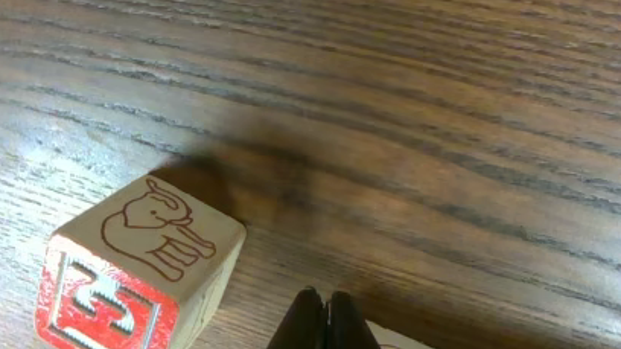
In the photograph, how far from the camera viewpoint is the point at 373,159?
10.4 centimetres

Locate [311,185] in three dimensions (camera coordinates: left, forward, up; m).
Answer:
(0.000, 0.111, -0.002)

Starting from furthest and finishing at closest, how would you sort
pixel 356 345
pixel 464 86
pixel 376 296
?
pixel 376 296 → pixel 464 86 → pixel 356 345

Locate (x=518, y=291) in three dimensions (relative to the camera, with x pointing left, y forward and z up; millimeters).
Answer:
(-44, 105, -25)

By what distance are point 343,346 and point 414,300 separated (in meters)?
0.046

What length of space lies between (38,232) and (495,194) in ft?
0.405

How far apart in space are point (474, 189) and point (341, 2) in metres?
0.046

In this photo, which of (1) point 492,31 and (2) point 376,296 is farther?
(2) point 376,296

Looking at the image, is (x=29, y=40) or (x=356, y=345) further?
(x=29, y=40)

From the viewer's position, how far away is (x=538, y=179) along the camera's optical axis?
0.095 meters

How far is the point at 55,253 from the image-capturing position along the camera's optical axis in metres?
0.099

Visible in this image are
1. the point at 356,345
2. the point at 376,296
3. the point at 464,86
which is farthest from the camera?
the point at 376,296

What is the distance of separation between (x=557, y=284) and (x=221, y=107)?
3.17 inches

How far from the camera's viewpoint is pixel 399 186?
0.104 meters

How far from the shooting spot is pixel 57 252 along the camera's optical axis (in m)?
0.099

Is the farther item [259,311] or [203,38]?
[259,311]

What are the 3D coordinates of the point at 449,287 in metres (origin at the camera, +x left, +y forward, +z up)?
(-0.031, 0.110, -0.025)

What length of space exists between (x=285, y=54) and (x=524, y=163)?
0.172ft

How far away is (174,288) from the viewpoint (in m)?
0.096

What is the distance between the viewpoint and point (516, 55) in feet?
0.288

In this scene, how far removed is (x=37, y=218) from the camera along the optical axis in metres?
0.141

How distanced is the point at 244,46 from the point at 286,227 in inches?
1.68

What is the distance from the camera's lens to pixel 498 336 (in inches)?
4.35
